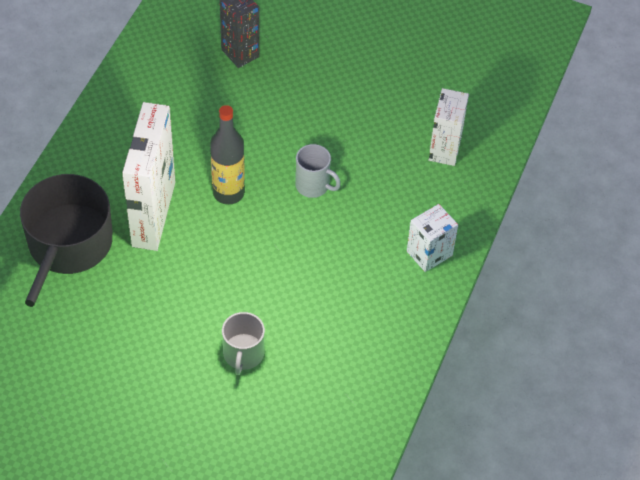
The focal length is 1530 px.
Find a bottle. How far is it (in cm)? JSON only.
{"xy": [227, 160], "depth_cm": 344.8}
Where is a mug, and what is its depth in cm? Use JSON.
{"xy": [314, 171], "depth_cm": 352.4}
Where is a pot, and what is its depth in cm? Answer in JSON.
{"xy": [65, 226], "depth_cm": 353.5}
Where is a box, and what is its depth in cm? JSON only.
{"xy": [432, 237], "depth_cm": 340.0}
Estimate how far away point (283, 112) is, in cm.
375.0
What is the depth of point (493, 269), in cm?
432.1
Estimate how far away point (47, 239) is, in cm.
351.3
